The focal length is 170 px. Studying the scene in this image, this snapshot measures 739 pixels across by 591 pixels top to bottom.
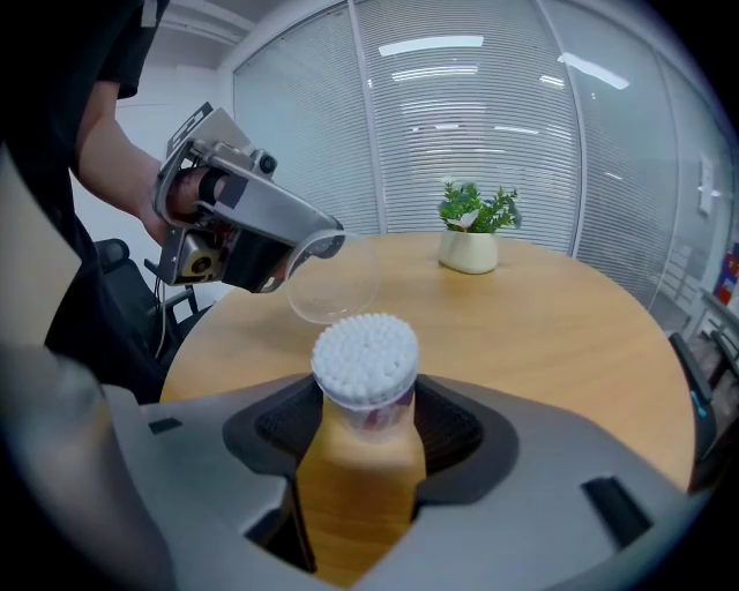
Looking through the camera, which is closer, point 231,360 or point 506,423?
point 506,423

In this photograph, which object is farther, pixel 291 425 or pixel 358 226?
pixel 358 226

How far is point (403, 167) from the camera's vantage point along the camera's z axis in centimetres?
76.7

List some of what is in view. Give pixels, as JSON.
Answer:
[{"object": "clear round lid", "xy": [333, 282]}]

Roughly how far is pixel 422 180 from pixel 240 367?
97.3 cm

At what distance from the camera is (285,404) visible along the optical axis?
6.2 cm

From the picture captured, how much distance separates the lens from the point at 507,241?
53.3cm

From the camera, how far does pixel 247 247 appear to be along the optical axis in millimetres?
121

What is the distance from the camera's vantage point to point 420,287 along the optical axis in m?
0.291

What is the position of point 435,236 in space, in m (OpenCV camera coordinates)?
(0.277, -0.230, 0.688)

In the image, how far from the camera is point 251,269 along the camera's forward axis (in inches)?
5.12

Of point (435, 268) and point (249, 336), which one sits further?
point (435, 268)

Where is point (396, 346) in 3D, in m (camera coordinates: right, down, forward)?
(0.012, 0.026, 0.078)

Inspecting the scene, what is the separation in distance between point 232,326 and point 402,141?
3.304ft

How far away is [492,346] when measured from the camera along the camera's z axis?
0.516 ft

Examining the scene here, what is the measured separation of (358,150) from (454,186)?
2.539 ft

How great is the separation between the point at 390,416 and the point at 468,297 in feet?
0.744

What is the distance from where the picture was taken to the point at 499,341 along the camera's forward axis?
162 millimetres
